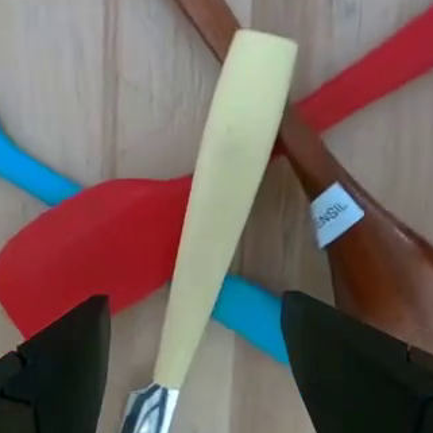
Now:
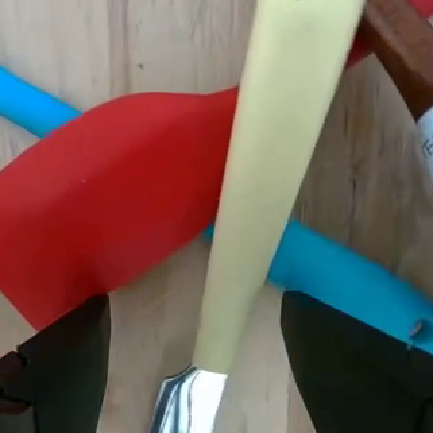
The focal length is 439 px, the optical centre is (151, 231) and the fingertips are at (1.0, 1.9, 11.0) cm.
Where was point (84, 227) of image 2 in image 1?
[73, 275]
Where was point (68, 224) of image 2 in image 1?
[61, 272]
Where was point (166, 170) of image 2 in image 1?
[136, 237]
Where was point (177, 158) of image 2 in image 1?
[144, 229]
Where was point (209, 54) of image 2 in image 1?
[176, 147]
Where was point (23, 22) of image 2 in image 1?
[37, 113]
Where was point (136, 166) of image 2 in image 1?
[114, 233]
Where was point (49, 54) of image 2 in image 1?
[55, 137]
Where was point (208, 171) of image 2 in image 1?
[169, 238]
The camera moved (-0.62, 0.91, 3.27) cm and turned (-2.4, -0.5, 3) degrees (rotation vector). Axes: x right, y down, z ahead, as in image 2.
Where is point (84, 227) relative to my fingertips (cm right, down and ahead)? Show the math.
In image 1: (73, 275)
Lens distortion: small
Without the rotation = (73, 275) rotated by (2.4, 0.5, -3) degrees = (79, 260)
Parallax in y = 260 - 227 = 33 px
Pixels from centre = 260 - 231 = 29 px
Depth = (focal length × move down - pixels from centre × move ahead) / parallax = (439 × 0.91 - 29 × 3.27) / 33 = (399.49 - 94.83) / 33 = 304.66 / 33 = 9.2 cm
Right of the camera = (x - centre x) × depth / focal length = (84 - 151) × 9.2 / 439 = -1.4 cm
Down from the camera = (y - centre y) × depth / focal length = (227 - 231) × 9.2 / 439 = -0.1 cm
From the fingertips = (right, down, depth) - fingertips = (-1.4, -0.1, 9.2) - (1.0, 1.9, 11.0) = (-2.4, -2.0, -1.8) cm
Would the fingertips close on that exact spot? no
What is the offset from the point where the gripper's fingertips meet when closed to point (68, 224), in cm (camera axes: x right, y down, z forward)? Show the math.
In image 1: (61, 272)
Lens distortion: small
Without the rotation = (61, 272) rotated by (2.4, 0.5, -3) degrees = (67, 258)
Parallax in y = 258 - 224 = 34 px
Pixels from centre = 258 - 231 = 27 px
Depth = (focal length × move down - pixels from centre × move ahead) / parallax = (439 × 0.91 - 27 × 3.27) / 34 = (399.49 - 88.29) / 34 = 311.2 / 34 = 9.2 cm
Right of the camera = (x - centre x) × depth / focal length = (68 - 151) × 9.2 / 439 = -1.7 cm
Down from the camera = (y - centre y) × depth / focal length = (224 - 231) × 9.2 / 439 = -0.1 cm
From the fingertips = (right, down, depth) - fingertips = (-1.7, -0.1, 9.2) - (1.0, 1.9, 11.0) = (-2.7, -2.0, -1.8) cm
Would the fingertips close on that exact spot? no
